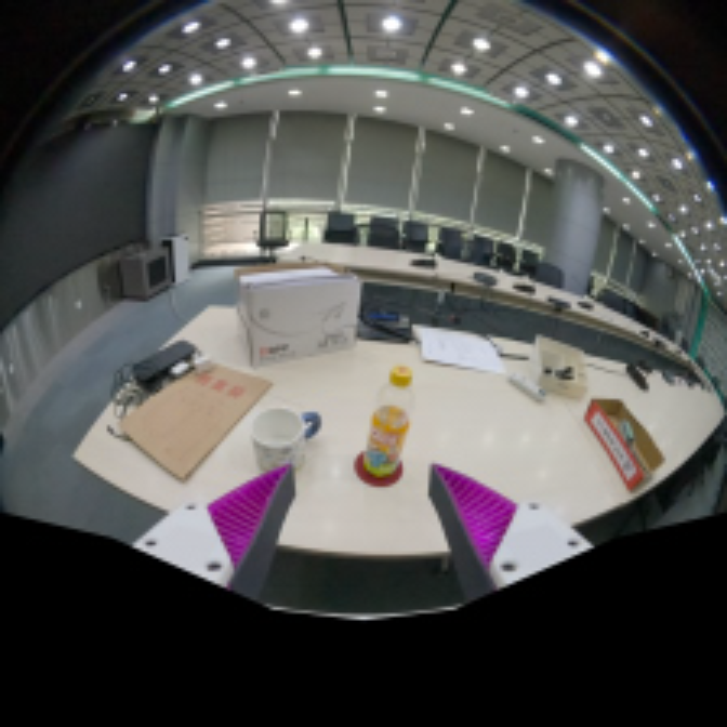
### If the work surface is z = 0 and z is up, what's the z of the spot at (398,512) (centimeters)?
0.0

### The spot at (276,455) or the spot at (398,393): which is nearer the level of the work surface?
spot at (276,455)

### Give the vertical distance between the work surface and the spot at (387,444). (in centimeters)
9.9

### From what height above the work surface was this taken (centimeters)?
42.4

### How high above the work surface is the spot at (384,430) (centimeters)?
12.6

